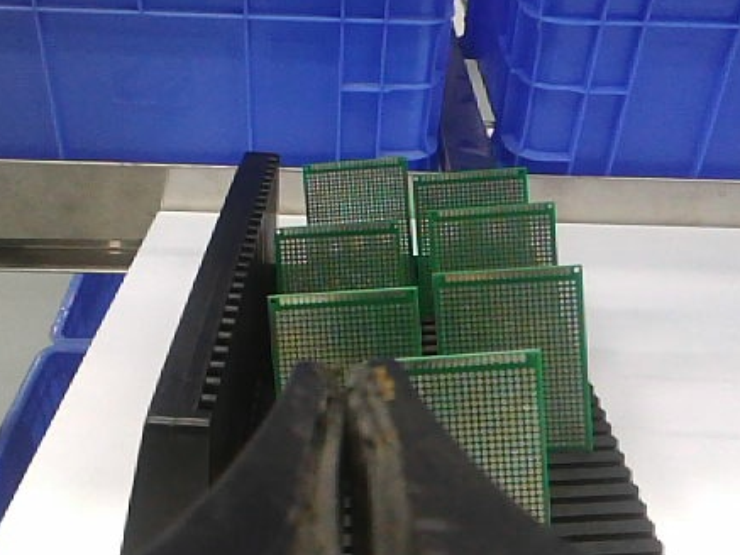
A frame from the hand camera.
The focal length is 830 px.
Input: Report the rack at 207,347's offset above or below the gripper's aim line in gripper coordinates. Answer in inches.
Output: 2.7 in down
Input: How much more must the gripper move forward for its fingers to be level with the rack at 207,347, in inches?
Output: 6.3 in
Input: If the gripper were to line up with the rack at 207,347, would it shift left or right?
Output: Left
